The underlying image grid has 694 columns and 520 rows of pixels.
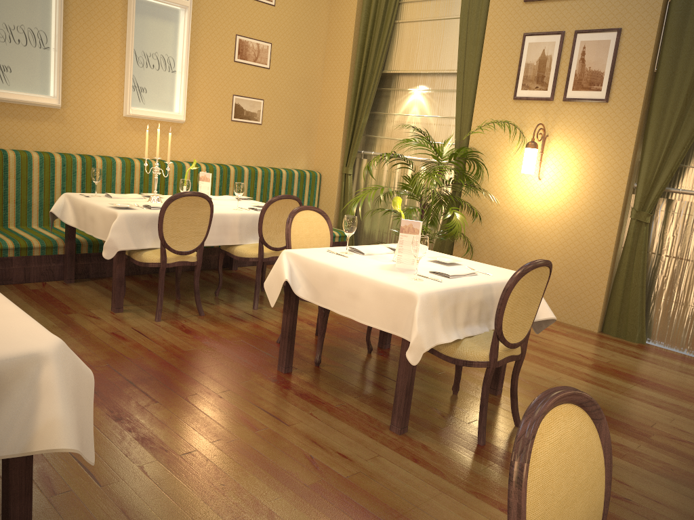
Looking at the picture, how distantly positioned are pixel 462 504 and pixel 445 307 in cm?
93

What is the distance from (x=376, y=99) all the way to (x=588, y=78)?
2.76m

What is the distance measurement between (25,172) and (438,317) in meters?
4.19

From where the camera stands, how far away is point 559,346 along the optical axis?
15.9 ft

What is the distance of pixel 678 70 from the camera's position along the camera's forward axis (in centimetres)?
485

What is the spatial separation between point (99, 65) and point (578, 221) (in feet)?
15.5

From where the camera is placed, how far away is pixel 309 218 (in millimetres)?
4154

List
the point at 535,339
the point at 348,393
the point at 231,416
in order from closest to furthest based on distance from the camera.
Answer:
the point at 231,416 < the point at 348,393 < the point at 535,339

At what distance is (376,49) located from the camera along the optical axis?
7052 mm

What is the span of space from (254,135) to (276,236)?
8.67 feet

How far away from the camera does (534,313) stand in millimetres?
3146

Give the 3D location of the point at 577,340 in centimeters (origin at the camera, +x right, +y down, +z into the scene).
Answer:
(194, 68, 506)

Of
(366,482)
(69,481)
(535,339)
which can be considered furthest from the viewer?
(535,339)

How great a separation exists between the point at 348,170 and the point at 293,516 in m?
5.65

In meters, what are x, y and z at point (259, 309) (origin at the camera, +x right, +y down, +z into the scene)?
(-0.71, 0.40, 4.93)

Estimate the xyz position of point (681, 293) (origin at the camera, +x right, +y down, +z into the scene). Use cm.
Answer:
(282, 28, 506)

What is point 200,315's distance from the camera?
4571 mm

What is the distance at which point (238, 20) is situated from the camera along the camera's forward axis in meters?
6.69

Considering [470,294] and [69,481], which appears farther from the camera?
[470,294]

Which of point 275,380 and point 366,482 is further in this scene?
point 275,380

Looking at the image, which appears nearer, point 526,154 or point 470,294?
point 470,294

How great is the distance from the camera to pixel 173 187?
20.8 feet

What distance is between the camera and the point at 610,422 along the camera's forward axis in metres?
3.47
